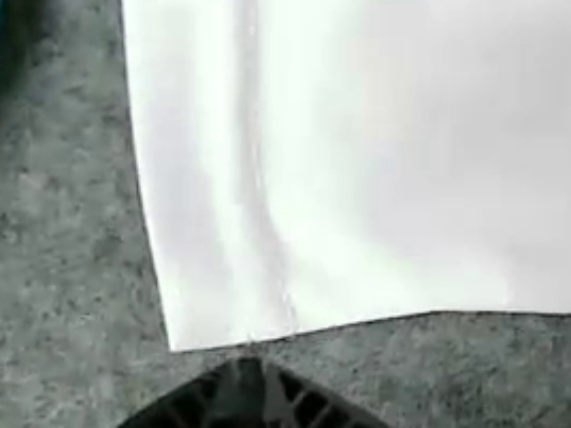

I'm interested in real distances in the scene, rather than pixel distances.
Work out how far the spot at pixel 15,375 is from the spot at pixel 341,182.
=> 7.1 centimeters
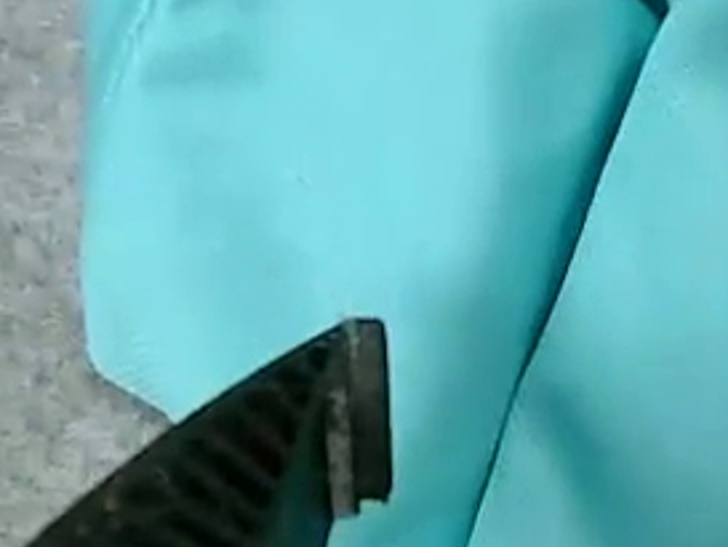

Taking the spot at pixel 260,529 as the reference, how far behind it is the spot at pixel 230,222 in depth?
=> 4.5 centimeters
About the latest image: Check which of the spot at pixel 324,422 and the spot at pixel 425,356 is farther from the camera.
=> the spot at pixel 425,356
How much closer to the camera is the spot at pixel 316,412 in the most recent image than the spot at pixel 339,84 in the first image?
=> 4.7 centimeters
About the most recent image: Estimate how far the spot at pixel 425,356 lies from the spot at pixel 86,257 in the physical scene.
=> 4.3 centimeters
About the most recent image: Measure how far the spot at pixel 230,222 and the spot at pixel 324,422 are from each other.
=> 3.7 centimeters
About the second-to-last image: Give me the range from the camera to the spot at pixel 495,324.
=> 17.8 centimeters
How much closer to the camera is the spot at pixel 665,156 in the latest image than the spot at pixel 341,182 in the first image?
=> 2.8 centimeters
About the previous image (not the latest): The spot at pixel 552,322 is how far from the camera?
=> 17.8 centimeters
